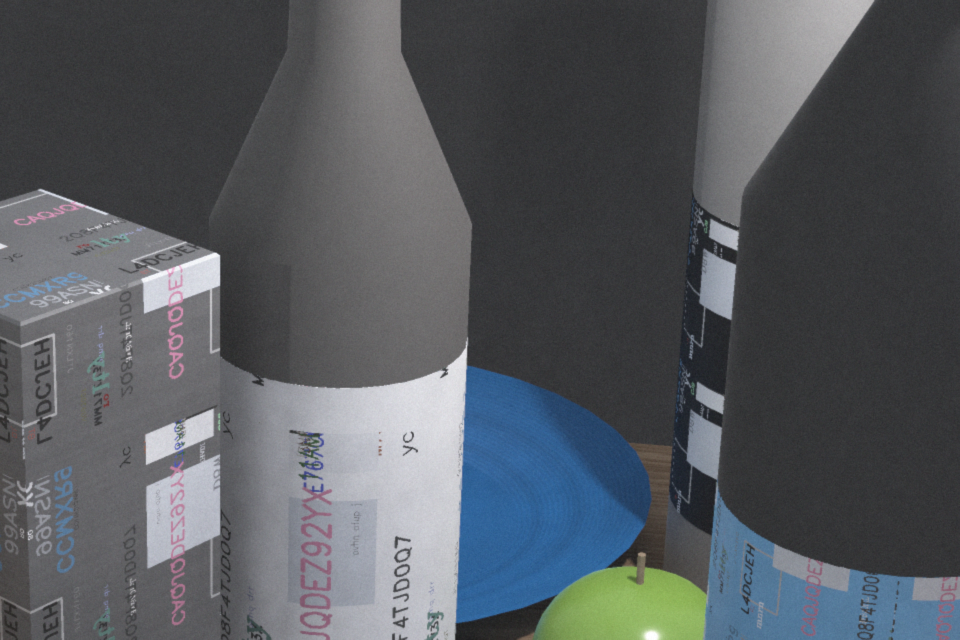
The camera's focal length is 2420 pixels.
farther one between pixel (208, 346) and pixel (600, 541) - Pixel (600, 541)
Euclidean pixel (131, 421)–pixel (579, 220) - 0.70 m
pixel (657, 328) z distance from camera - 1.34 m
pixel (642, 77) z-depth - 1.29 m
